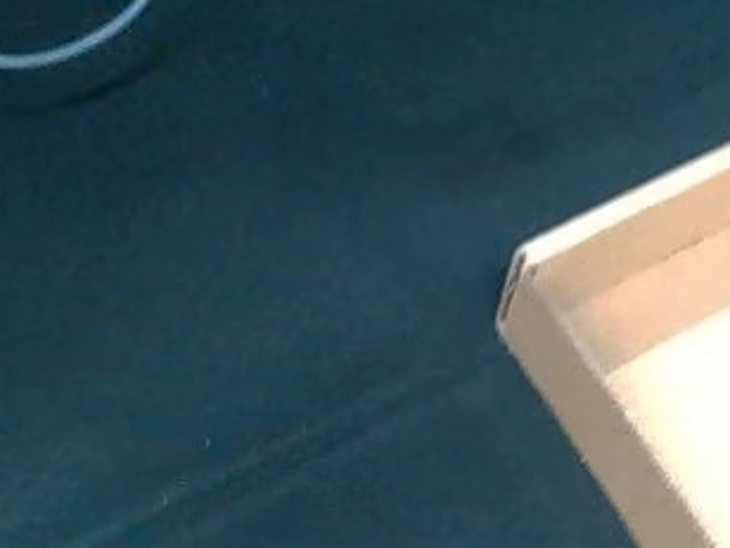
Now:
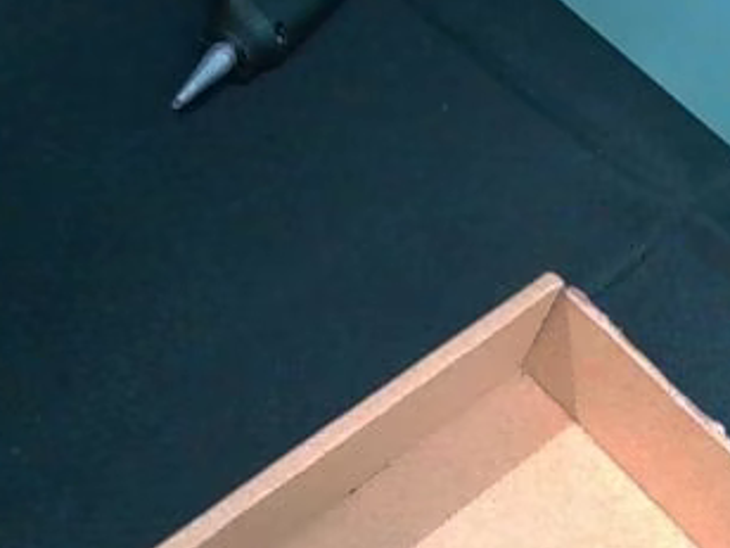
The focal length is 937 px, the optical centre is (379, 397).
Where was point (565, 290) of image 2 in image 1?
out of view
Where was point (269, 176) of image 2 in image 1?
out of view
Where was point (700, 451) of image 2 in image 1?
out of view
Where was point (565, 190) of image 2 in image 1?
out of view
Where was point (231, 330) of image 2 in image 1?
out of view
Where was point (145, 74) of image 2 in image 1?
out of view
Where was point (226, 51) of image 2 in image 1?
out of view
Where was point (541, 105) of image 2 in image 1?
out of view
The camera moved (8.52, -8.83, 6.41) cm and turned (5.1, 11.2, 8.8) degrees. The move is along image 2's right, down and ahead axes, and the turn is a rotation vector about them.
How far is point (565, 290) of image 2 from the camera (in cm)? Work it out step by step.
Match in image 1: out of view, so can't triangulate
Depth by eye ~ 24.4 cm
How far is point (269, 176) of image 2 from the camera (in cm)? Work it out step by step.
Match in image 1: out of view, so can't triangulate
Depth by eye ~ 29.7 cm
